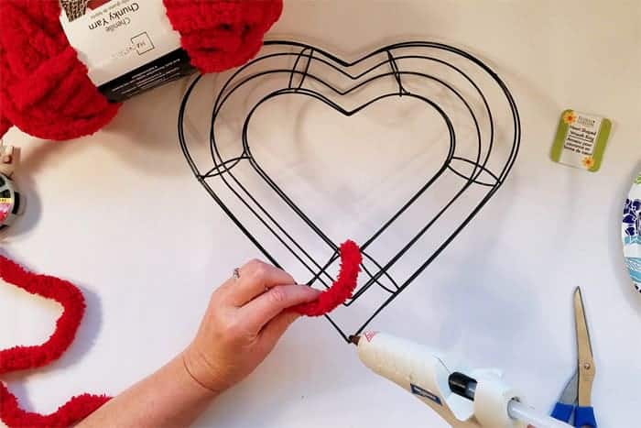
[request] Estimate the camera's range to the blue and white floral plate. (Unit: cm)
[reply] 91.1 centimetres
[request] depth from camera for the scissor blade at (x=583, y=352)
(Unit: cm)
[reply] 91.6 centimetres
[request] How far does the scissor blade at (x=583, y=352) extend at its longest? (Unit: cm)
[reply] 11.2 centimetres
